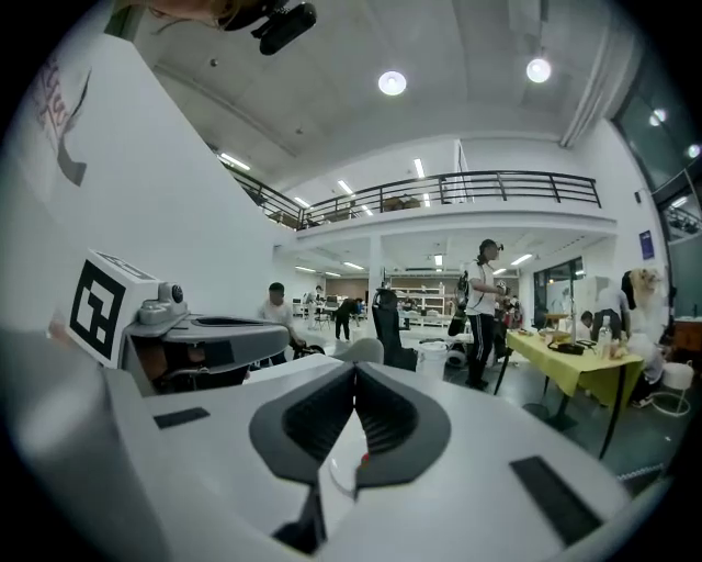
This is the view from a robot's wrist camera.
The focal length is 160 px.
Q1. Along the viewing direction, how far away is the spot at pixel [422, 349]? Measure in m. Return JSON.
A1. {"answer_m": 0.5}

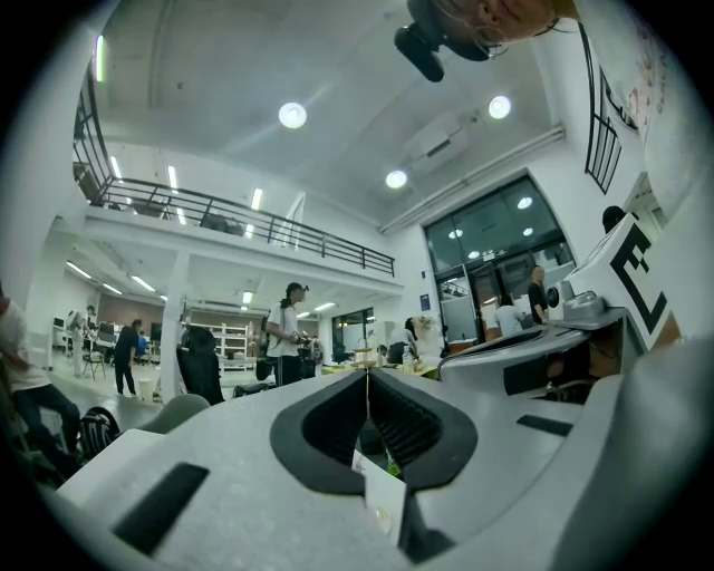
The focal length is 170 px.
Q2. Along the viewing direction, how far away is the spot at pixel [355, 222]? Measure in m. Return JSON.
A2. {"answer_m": 5.4}

